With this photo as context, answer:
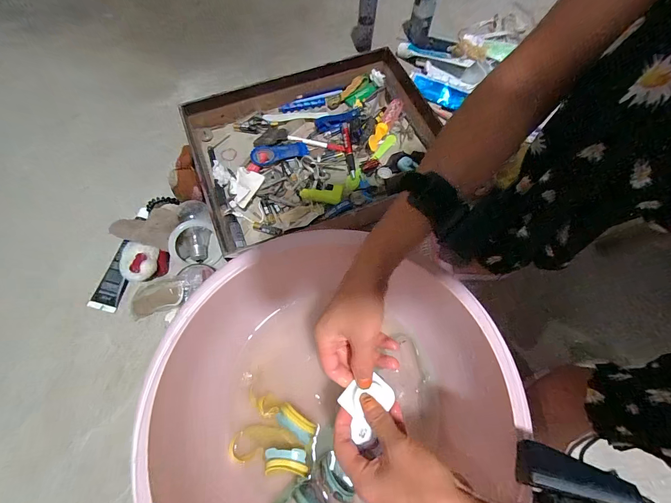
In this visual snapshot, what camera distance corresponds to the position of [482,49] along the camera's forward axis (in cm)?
64.0

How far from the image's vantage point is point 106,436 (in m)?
0.414

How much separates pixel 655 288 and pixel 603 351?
0.404 feet

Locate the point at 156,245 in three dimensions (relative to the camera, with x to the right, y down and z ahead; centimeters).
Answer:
(-26.8, -0.8, 45.6)

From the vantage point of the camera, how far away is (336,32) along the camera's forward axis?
805mm

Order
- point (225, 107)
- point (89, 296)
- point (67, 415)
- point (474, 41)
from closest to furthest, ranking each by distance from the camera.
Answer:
point (67, 415) → point (89, 296) → point (225, 107) → point (474, 41)

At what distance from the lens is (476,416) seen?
13.34 inches

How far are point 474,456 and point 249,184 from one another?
19.69 inches

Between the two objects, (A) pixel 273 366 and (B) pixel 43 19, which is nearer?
(A) pixel 273 366

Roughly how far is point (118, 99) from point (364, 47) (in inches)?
21.83

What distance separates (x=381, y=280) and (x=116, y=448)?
0.431 m

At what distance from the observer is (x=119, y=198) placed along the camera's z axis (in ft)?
1.824

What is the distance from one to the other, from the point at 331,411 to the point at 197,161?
17.34 inches

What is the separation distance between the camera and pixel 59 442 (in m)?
0.408

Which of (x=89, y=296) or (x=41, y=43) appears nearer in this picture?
(x=89, y=296)

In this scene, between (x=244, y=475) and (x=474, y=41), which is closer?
(x=244, y=475)

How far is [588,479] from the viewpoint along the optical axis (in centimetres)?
21.7

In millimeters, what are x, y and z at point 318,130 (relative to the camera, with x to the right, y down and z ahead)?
(-33, -239, 599)

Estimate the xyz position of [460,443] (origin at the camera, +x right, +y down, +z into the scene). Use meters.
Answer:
(0.144, 0.223, 0.352)

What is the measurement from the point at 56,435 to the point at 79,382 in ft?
0.218

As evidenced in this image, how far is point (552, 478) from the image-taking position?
220mm

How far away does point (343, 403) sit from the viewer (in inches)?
12.02

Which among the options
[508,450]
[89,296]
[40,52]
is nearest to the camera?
[508,450]
